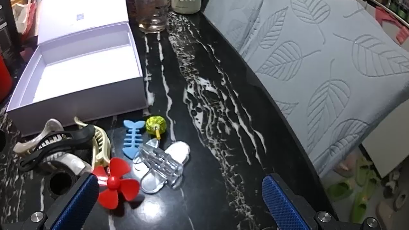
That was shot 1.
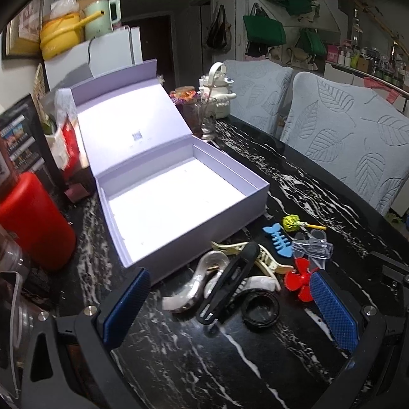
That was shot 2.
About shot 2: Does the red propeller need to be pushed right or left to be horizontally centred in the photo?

left

